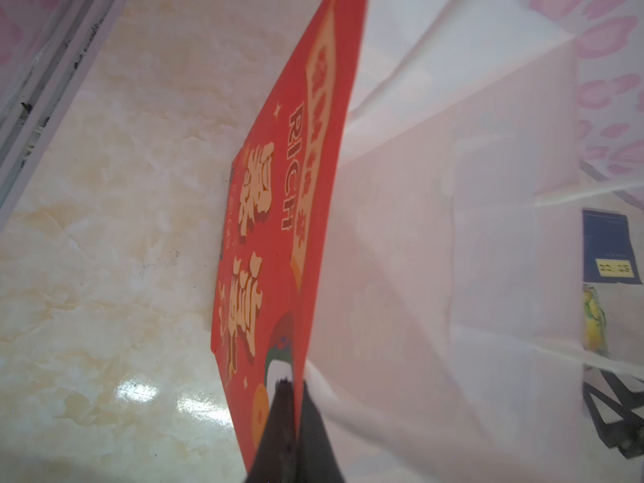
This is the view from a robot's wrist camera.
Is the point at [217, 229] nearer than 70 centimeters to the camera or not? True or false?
true
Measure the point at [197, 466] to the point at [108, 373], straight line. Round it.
15 centimeters or so.
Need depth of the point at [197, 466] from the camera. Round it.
Depth: 31 centimeters.
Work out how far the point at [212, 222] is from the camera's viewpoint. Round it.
33 centimeters.
